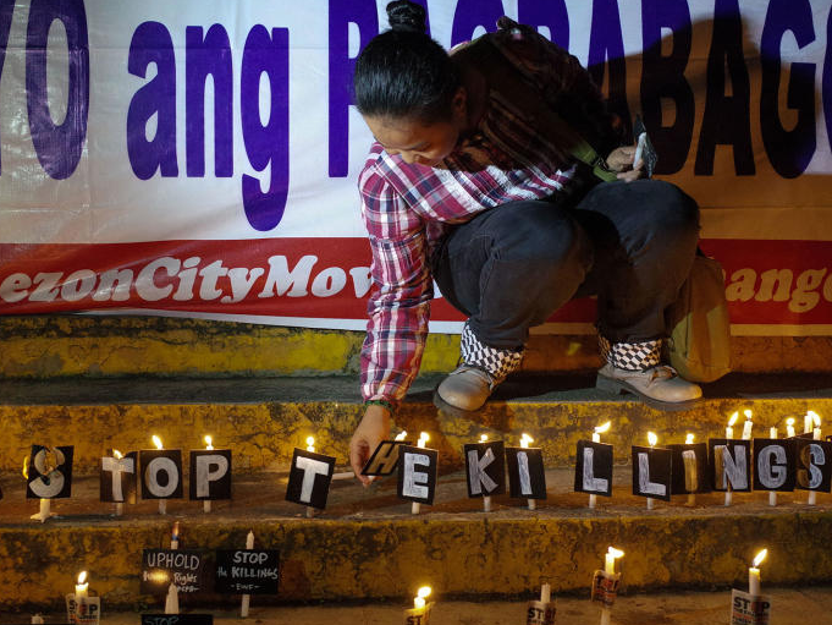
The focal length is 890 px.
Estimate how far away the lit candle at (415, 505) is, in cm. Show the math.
Endpoints: (426, 432), (411, 512)
True size ≈ 27.1 cm
Size in pixels = √((426 − 411)² + (512 − 432)²) = 81 px
Distance from the camera = focal length × true size / size in pixels = 890 × 27.1 / 81 = 297.8 cm
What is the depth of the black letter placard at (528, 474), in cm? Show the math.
Endpoints: (525, 448), (525, 499)
True size ≈ 16.2 cm
Size in pixels = 499 − 448 = 51 px
Distance from the camera = focal length × true size / size in pixels = 890 × 16.2 / 51 = 282.7 cm
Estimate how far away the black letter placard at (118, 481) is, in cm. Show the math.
Endpoints: (117, 454), (117, 503)
True size ≈ 15.2 cm
Size in pixels = 503 − 454 = 49 px
Distance from the camera = focal length × true size / size in pixels = 890 × 15.2 / 49 = 276.1 cm
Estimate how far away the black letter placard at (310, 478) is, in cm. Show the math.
Endpoints: (315, 452), (303, 506)
True size ≈ 16.9 cm
Size in pixels = √((315 − 303)² + (506 − 452)²) = 55 px
Distance from the camera = focal length × true size / size in pixels = 890 × 16.9 / 55 = 273.5 cm
